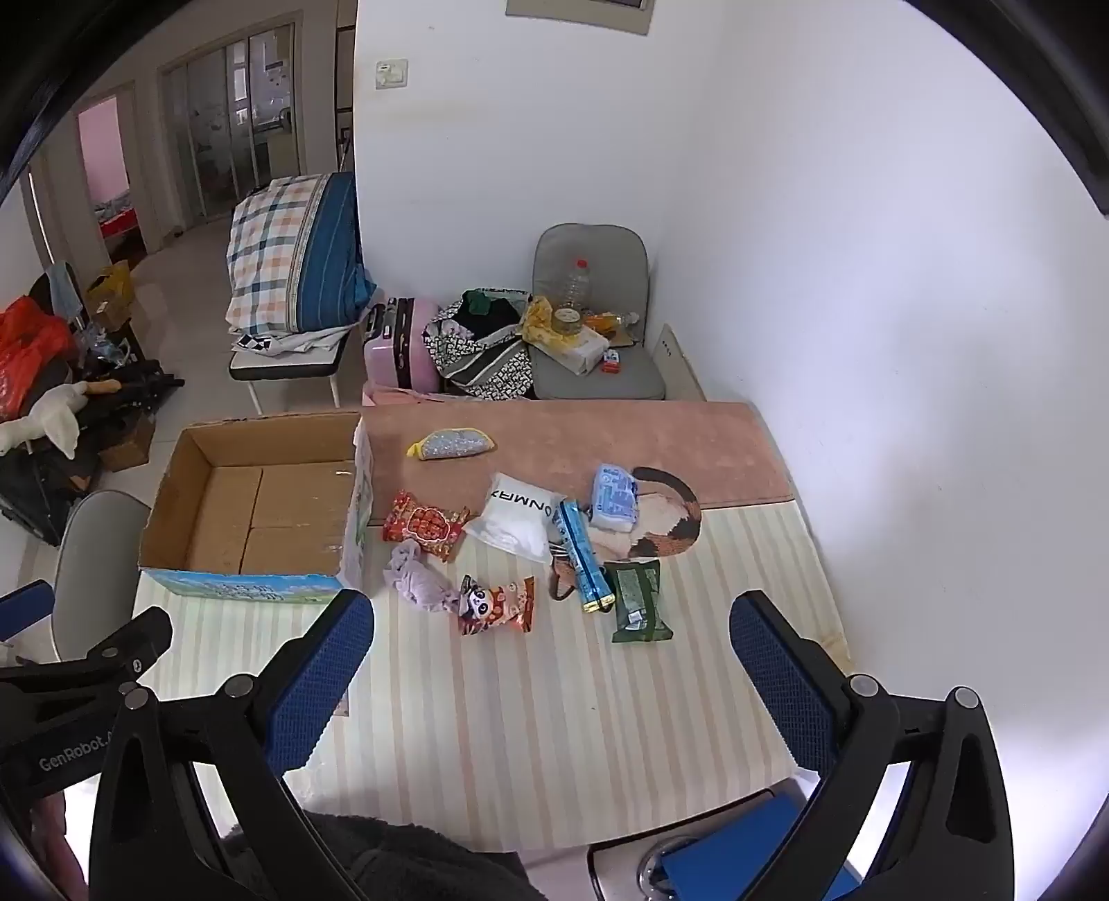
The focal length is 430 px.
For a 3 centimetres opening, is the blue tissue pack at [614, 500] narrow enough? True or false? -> false
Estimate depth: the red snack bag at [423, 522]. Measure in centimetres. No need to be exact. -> 57
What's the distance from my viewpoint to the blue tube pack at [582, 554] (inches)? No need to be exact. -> 23
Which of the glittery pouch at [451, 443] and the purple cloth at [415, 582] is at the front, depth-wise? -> purple cloth
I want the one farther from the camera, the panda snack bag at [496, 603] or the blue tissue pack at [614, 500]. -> blue tissue pack
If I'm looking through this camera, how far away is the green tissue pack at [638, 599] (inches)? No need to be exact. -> 21
